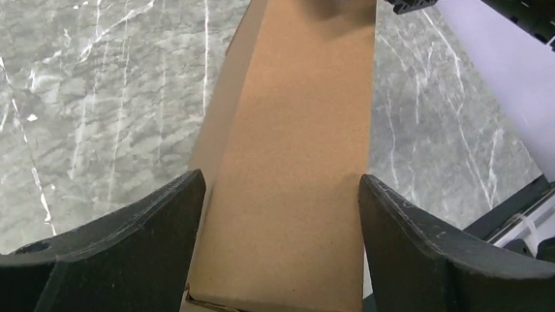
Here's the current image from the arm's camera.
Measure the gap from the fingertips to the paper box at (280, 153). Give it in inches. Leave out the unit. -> 0.4
